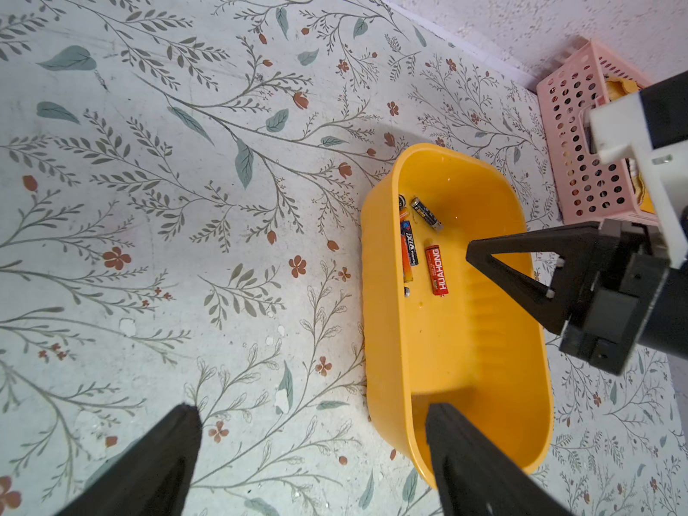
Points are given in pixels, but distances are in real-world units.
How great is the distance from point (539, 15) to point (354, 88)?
0.33 metres

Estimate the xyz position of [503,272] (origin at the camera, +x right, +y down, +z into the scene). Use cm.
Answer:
(11.8, 1.0, 22.6)

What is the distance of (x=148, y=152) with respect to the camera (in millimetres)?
197

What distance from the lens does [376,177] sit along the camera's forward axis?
0.30m

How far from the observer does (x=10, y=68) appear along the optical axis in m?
0.17

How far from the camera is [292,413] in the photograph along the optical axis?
0.22 m

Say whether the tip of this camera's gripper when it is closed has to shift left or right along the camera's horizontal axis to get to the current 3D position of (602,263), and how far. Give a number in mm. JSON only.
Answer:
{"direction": "right", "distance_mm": 152}

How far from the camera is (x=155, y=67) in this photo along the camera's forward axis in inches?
8.21

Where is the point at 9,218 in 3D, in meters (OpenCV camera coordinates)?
(-0.197, -0.022, 0.154)

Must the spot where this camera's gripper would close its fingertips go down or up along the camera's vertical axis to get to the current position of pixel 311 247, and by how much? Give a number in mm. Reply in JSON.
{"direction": "up", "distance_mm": 58}

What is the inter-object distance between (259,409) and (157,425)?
142 mm

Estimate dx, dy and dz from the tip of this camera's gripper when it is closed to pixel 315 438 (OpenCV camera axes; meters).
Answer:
(-0.016, 0.081, 0.128)

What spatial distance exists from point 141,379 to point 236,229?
112mm

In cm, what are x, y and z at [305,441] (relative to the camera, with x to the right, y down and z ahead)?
(-3.0, 13.0, 21.9)

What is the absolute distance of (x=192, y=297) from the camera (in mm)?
196

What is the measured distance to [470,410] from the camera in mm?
296

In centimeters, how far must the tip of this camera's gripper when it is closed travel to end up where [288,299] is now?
14.2

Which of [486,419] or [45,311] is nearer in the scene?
[45,311]

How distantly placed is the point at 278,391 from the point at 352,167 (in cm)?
19.8

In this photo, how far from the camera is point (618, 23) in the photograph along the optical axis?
44.4cm

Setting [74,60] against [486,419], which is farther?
[486,419]

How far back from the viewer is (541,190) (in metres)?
0.44

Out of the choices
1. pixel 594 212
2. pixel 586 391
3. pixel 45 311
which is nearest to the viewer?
pixel 45 311

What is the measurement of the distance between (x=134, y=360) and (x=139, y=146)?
0.451 feet

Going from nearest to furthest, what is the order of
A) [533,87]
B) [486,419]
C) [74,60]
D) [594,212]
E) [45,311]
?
1. [45,311]
2. [74,60]
3. [486,419]
4. [594,212]
5. [533,87]

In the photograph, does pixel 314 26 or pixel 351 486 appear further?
pixel 314 26
